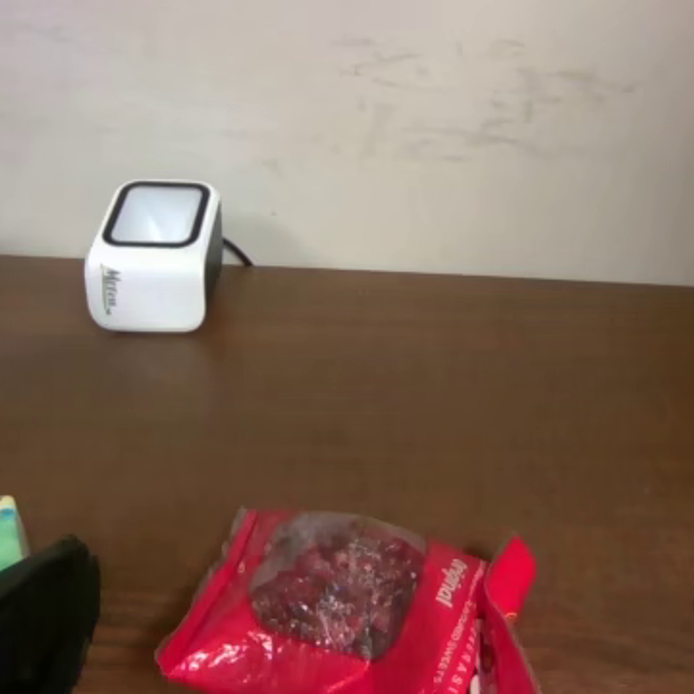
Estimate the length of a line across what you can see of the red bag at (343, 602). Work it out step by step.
Real size ≈ 11.1 cm
Edge pixels: (195, 602), (477, 602)
Size in pixels = 477 - 195 = 282 px
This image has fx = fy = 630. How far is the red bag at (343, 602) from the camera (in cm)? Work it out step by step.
Distance = focal length * real size / size in pixels = 630 * 11.1 / 282 = 24.8 cm
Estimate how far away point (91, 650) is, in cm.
25.9
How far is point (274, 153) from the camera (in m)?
0.574
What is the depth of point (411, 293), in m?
0.588
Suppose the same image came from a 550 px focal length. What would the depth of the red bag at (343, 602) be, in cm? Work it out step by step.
Distance = focal length * real size / size in pixels = 550 * 11.1 / 282 = 21.6 cm
